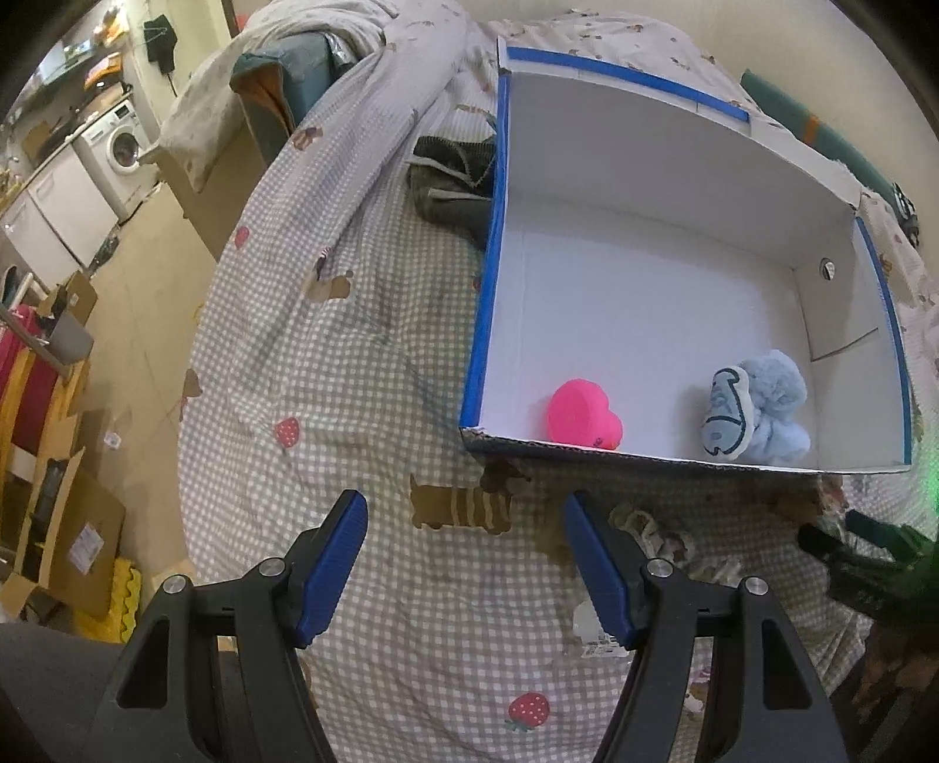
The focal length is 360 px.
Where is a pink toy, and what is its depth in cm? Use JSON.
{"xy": [581, 417], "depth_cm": 20.1}
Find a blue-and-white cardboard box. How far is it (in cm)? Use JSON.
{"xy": [666, 236], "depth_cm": 26.4}
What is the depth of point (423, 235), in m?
0.309
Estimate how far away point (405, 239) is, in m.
0.307
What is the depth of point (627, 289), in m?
0.254
